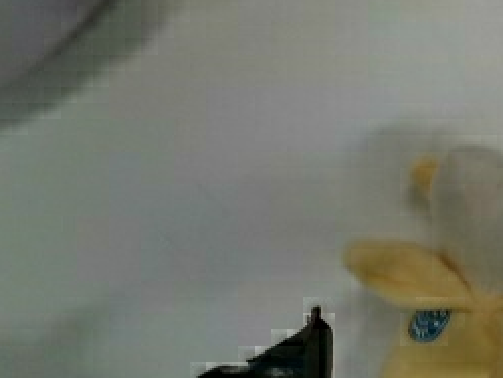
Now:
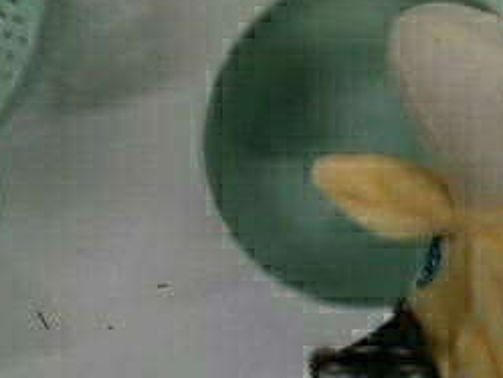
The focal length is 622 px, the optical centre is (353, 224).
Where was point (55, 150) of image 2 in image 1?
out of view
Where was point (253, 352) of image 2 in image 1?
out of view
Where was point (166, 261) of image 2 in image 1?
out of view
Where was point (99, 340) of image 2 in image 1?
out of view
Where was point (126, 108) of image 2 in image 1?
out of view
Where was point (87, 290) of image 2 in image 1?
out of view
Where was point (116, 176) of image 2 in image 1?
out of view
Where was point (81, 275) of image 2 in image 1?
out of view
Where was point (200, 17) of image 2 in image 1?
out of view
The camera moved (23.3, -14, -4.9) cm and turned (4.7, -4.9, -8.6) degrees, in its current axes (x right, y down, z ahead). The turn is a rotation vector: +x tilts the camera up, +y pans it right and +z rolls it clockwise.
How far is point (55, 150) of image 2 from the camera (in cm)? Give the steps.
Same point in image 1: out of view, so can't triangulate
Depth ≈ 31.1 cm
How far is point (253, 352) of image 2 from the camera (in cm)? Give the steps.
Same point in image 1: out of view, so can't triangulate
Depth ≈ 28.4 cm
